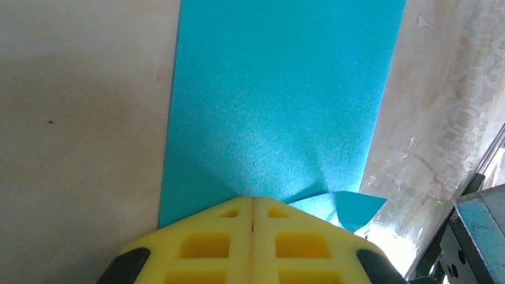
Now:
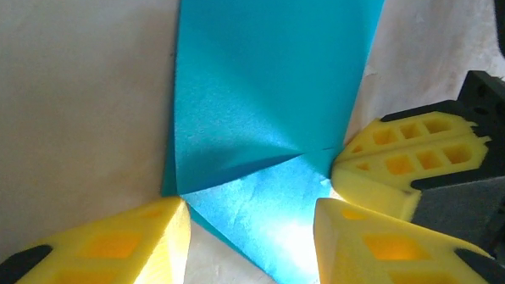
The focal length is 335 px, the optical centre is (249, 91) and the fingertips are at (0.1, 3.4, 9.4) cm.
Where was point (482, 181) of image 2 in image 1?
out of view
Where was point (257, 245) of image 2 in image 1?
out of view
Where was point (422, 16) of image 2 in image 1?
[425, 19]
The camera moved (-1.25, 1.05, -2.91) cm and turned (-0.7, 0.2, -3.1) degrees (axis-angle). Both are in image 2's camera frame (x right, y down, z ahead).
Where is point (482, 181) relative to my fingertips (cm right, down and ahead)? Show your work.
Match in image 1: out of view, so can't triangulate
Depth by eye ≈ 12.3 cm
Right of the camera ≈ 8.7 cm
Down from the camera ≈ 3.4 cm
From the fingertips = (right, down, depth) − fingertips = (8.7, 3.4, 12.3) − (0.1, 3.4, 9.4) = (8.6, 0.0, 2.9) cm
Between the fingers? no
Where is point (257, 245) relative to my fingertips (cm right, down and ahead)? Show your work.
Match in image 1: out of view, so can't triangulate
Depth by eye ≈ 13.4 cm
Right of the camera = (x − centre x) × depth ÷ focal length = (257 − 249) × 13.4 ÷ 335 = 0.3 cm
Down from the camera = (y − centre y) × depth ÷ focal length = (245 − 91) × 13.4 ÷ 335 = 6.2 cm
From the fingertips = (right, down, depth) − fingertips = (0.3, 6.2, 13.4) − (0.1, 3.4, 9.4) = (0.2, 2.8, 4.0) cm
Between the fingers? no
